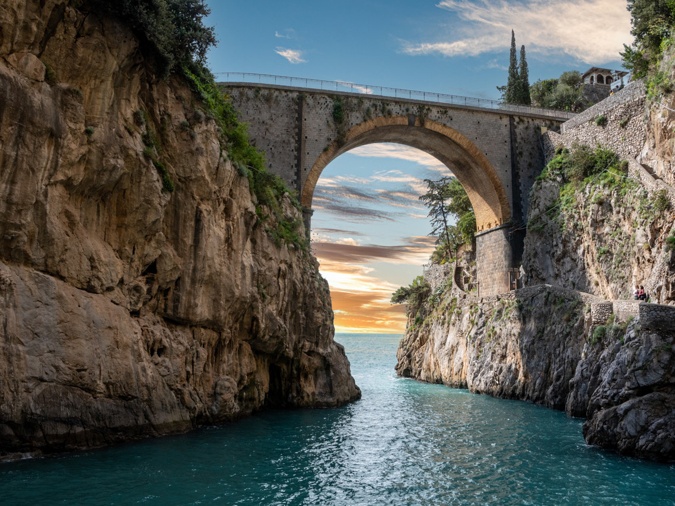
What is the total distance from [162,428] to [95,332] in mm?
3392

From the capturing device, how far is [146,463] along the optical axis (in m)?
12.1

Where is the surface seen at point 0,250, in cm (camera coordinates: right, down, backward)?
(-718, -4, -1165)

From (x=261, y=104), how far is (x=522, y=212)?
52.0 feet

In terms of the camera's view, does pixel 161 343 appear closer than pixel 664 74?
Yes

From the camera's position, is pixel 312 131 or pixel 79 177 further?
pixel 312 131

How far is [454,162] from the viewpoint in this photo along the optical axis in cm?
3294

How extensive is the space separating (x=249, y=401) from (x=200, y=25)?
13.4m

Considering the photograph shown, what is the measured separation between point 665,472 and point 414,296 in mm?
28785

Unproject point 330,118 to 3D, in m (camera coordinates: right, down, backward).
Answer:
(-0.39, -7.14, -29.08)

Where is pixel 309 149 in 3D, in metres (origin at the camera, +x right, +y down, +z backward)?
(-1.47, -5.39, -28.47)

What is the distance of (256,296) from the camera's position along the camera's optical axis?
19.3 meters

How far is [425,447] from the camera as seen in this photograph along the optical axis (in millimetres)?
15688

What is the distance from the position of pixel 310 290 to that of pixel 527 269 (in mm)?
13030

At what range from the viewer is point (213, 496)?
10391mm

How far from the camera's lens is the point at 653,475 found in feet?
40.5

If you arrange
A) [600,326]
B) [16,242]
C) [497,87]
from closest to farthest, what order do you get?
1. [16,242]
2. [600,326]
3. [497,87]

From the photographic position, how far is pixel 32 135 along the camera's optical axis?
39.8 feet

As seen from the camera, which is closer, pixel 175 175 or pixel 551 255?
pixel 175 175

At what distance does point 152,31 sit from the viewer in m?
15.0

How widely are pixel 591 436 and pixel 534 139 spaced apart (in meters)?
21.7

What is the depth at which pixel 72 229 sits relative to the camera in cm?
1331

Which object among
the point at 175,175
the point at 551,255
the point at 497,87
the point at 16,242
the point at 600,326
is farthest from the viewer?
the point at 497,87
